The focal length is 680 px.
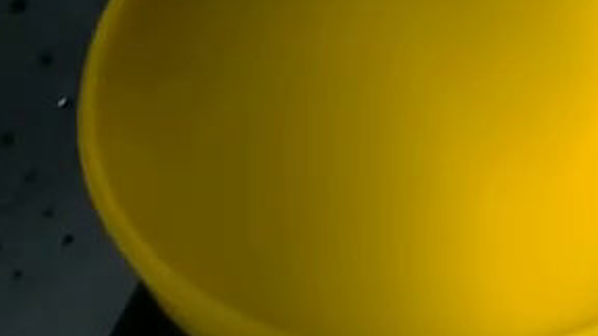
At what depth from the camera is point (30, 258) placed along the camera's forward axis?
1.023 feet

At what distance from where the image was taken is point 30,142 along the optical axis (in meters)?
0.285

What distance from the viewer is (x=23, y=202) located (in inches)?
11.63

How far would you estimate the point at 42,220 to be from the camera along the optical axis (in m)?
0.306

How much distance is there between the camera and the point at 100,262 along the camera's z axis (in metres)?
0.325

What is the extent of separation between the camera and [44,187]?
0.299 m

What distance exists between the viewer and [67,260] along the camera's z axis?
0.325 metres

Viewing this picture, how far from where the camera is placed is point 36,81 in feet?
0.891
